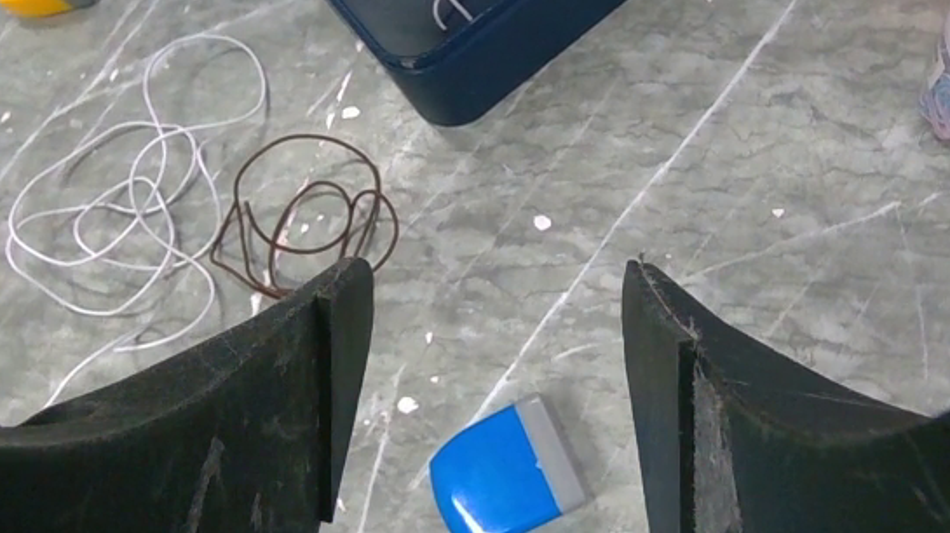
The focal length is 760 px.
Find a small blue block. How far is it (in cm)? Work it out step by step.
Location: (502, 474)
Opposite edges: (439, 508), (566, 445)
Span in the image = √((566 − 439)² + (508 − 445)²) = 142 px
Actual span ≈ 5.2 cm
Distance = focal length × actual span ÷ span in the image = 760 × 5.2 ÷ 142 = 27.8 cm
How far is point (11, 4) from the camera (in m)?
0.42
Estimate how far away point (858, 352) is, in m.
0.28
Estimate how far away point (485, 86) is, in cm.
33.3
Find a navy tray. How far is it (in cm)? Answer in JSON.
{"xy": [457, 68], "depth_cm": 31.1}
